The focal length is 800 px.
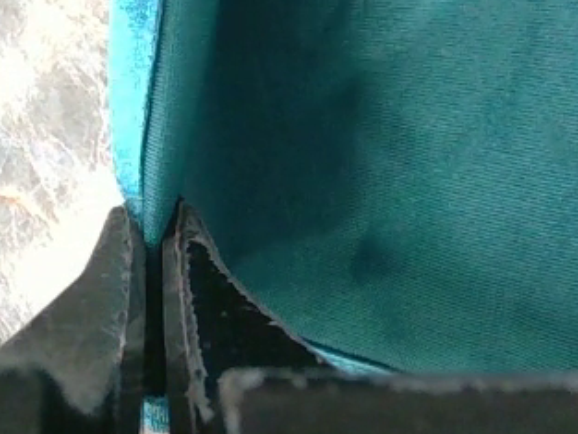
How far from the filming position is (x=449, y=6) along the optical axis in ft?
0.46

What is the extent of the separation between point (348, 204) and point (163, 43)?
5.2 centimetres

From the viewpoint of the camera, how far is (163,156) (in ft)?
0.43

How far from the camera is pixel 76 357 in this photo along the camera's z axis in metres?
0.08

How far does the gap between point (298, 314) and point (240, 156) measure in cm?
3.5

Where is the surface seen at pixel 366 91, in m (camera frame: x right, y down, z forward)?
(0.014, -0.024, 0.153)

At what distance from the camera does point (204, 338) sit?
86mm

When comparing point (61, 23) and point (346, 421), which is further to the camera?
point (61, 23)

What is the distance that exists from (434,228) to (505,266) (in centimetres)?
1.4

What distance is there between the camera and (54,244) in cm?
21.5

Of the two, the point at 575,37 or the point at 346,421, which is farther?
the point at 575,37

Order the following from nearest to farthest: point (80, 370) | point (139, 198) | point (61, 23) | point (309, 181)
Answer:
point (80, 370)
point (139, 198)
point (309, 181)
point (61, 23)

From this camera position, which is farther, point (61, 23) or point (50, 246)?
point (50, 246)

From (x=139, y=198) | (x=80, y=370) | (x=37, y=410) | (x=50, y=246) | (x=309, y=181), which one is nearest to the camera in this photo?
(x=37, y=410)

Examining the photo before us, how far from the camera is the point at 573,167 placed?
13.9 centimetres

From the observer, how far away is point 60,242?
213 millimetres

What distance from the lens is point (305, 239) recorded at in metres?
0.17

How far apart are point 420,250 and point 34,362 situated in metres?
0.09

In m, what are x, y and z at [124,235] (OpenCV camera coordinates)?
(-0.026, 0.003, 0.123)

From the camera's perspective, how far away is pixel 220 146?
0.561ft

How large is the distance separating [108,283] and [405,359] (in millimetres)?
77

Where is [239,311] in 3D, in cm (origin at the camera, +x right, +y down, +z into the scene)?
(-0.6, 1.1, 9.6)
